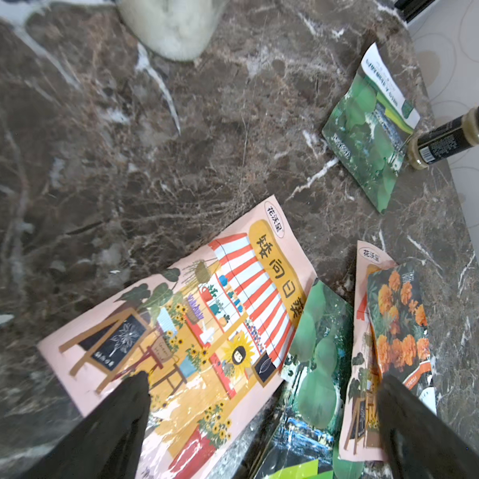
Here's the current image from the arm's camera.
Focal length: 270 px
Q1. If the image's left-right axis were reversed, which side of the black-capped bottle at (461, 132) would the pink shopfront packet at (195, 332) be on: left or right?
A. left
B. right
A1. B

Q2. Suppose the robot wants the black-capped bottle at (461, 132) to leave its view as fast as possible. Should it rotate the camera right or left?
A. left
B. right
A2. A

